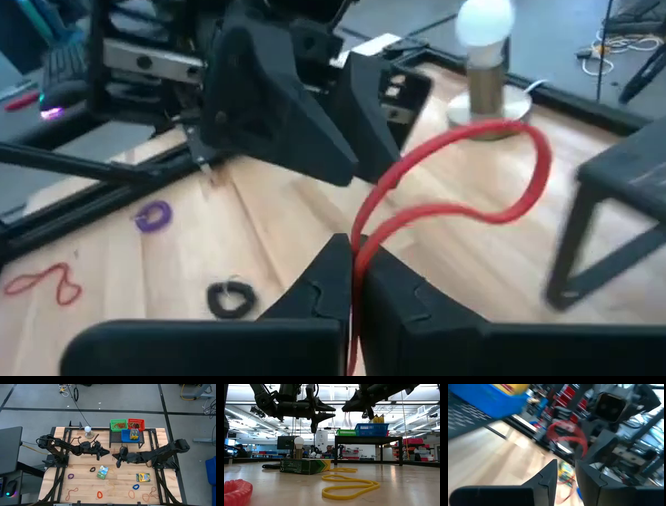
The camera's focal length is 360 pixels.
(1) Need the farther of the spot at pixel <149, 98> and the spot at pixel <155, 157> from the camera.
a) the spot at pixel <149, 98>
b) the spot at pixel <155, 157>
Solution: b
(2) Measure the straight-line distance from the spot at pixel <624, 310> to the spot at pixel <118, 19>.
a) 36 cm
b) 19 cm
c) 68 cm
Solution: a
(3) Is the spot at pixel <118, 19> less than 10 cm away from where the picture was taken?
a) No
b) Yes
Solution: a
